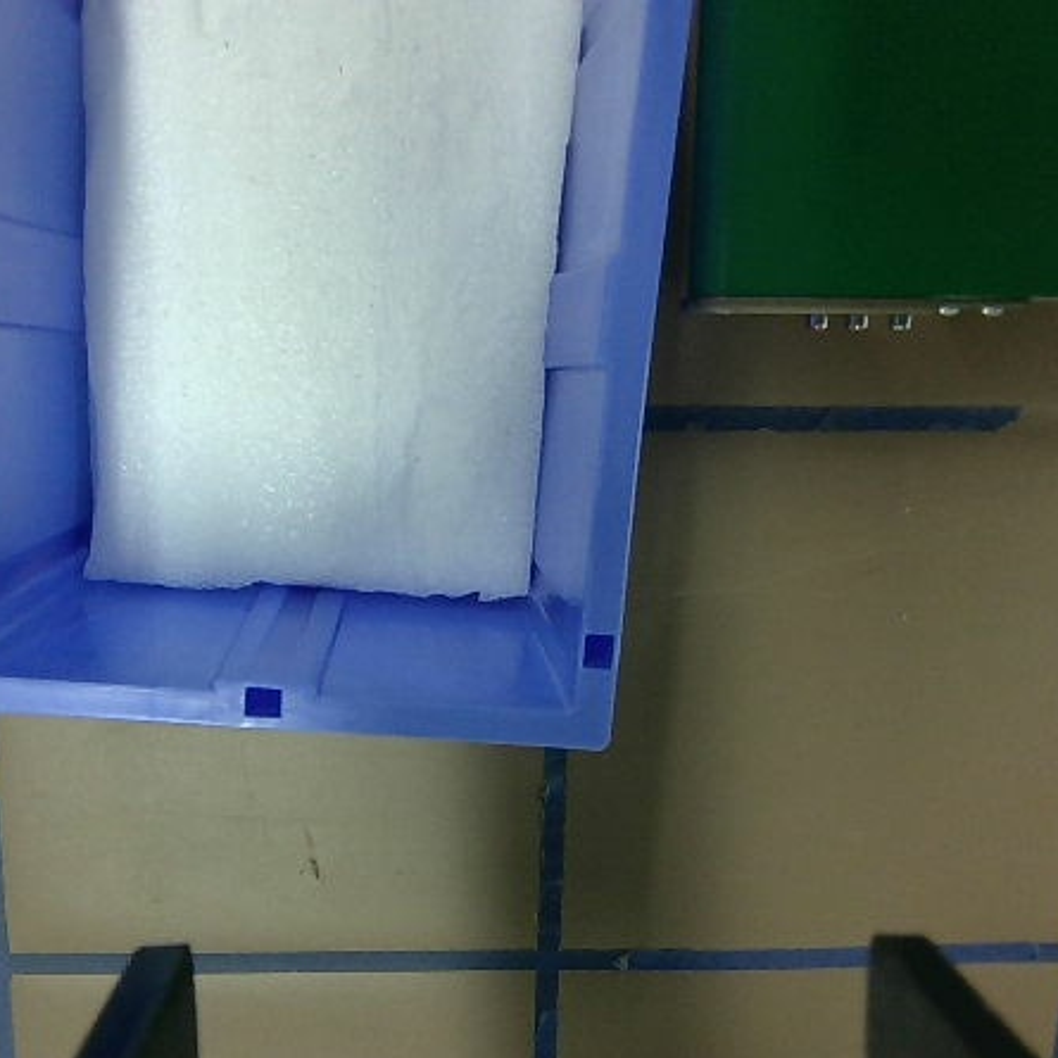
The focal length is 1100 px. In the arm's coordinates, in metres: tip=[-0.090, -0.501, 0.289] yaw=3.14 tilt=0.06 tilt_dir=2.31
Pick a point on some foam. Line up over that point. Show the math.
Foam: at (326, 177)
Where the gripper would land: (458, 671)
Error right in the picture ≈ -0.038 m
Error up in the picture ≈ 0.160 m
Picture right, in the arm's axes = (cos(yaw), sin(yaw)) = (cos(3.14), sin(3.14)) = (-1.000, 0.002)
Picture up, in the arm's axes = (-sin(yaw), cos(yaw)) = (-0.002, -1.000)
Move = error right × picture right + error up × picture up = -0.038 × (-1.000, 0.002) + 0.160 × (-0.002, -1.000) = (0.038, -0.160) m
Goal = tip + move = (-0.090, -0.501) + (0.038, -0.160) = (-0.052, -0.661) m
Length of the move = √(0.038² + (-0.160)²) = 0.164 m
Already lined up (within 0.02 m)? 0.164 ≥ 0.02, so no
